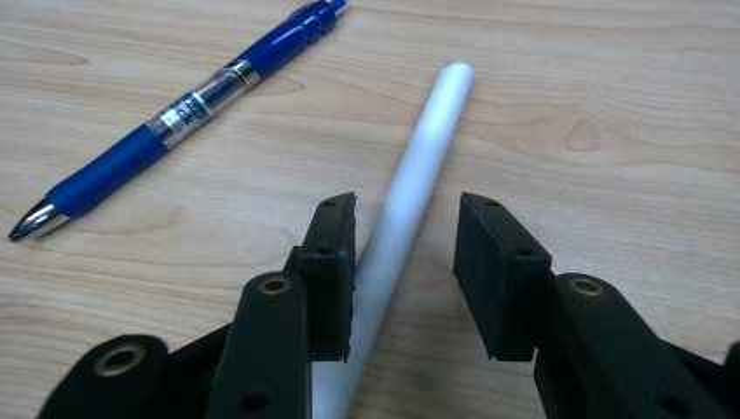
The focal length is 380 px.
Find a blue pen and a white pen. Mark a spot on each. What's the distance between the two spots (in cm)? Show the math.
Blue pen: at (177, 114), depth: about 13.4 cm
White pen: at (428, 131), depth: about 12.3 cm
Gap in the image plane: about 8.8 cm
Depth gap = 13.4 - 12.3 = 1.1 cm
Total distance = sqrt(gap in the image plane^2 + depth gap^2) = sqrt(8.8^2 + 1.1^2) = 8.9 cm
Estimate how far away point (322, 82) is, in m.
0.150
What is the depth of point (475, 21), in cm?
16.0
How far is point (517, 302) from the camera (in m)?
0.072
